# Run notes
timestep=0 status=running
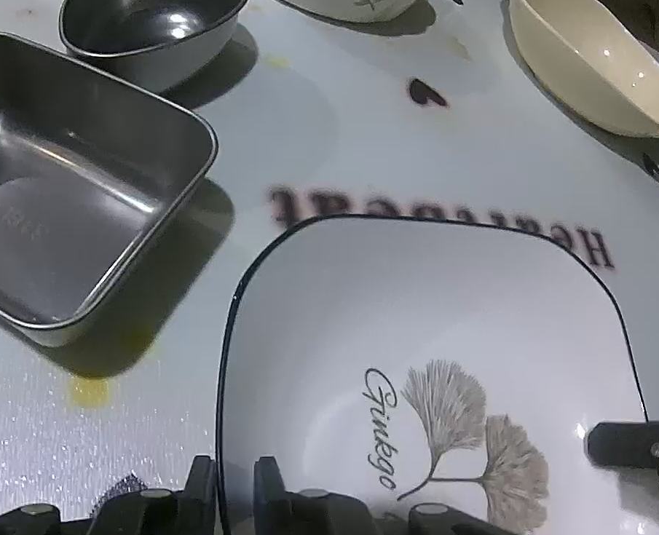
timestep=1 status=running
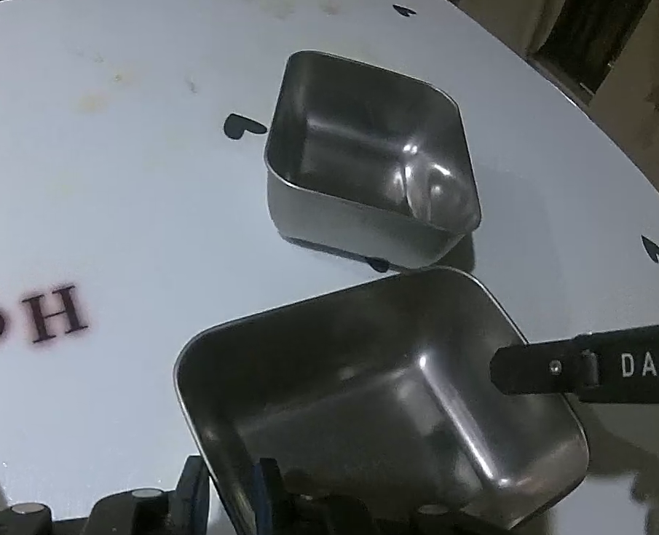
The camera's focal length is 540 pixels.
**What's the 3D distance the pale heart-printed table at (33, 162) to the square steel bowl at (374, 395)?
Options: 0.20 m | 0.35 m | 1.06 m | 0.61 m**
0.20 m

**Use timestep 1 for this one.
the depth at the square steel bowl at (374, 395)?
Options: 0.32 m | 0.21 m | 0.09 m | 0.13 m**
0.21 m

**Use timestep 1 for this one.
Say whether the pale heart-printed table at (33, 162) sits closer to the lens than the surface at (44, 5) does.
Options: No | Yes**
Yes

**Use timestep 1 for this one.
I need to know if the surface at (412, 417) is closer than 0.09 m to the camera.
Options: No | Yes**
No

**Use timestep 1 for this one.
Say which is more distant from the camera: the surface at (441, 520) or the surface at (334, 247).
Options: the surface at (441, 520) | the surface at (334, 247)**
the surface at (334, 247)

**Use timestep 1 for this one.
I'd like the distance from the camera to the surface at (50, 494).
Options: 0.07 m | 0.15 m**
0.15 m

